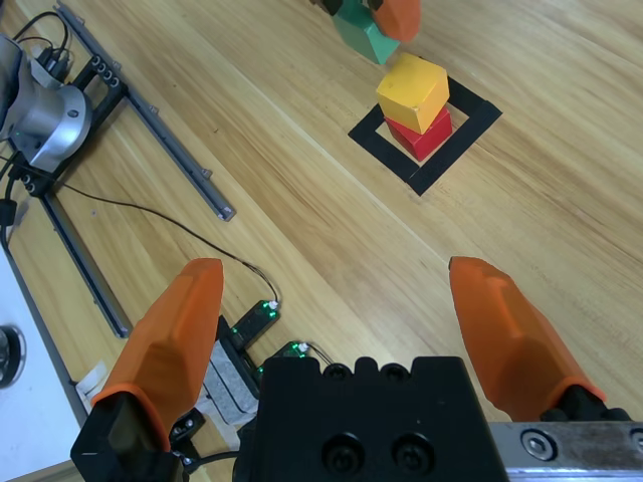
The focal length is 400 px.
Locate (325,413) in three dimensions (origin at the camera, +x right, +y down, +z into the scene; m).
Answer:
(0.001, 0.031, 0.075)

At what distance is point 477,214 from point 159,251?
35.5 centimetres

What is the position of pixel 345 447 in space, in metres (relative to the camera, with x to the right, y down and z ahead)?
(0.004, 0.036, 0.072)

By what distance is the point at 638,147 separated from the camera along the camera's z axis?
304 millimetres

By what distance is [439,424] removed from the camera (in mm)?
73

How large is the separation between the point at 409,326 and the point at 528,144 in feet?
0.617

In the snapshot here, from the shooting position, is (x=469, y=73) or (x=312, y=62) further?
(x=312, y=62)

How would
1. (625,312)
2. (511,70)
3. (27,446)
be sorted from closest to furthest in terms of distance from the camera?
(625,312) < (511,70) < (27,446)

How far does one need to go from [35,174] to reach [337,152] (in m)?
0.427

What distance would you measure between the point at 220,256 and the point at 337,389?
0.372 m

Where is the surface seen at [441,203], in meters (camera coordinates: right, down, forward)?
(0.108, -0.042, 0.355)

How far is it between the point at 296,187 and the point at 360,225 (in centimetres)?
8.3

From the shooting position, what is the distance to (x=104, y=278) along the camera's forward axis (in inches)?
19.46

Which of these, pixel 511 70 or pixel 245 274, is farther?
pixel 245 274

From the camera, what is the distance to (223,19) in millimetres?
496

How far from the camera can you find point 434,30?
1.266ft

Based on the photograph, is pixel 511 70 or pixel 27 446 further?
pixel 27 446

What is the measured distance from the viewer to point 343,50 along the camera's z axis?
422 mm

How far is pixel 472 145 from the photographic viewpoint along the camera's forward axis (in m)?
0.353

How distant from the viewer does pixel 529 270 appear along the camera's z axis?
0.319 meters

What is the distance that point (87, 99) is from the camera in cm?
53.1

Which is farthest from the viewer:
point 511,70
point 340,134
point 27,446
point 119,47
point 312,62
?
point 119,47

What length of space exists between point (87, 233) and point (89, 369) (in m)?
0.175
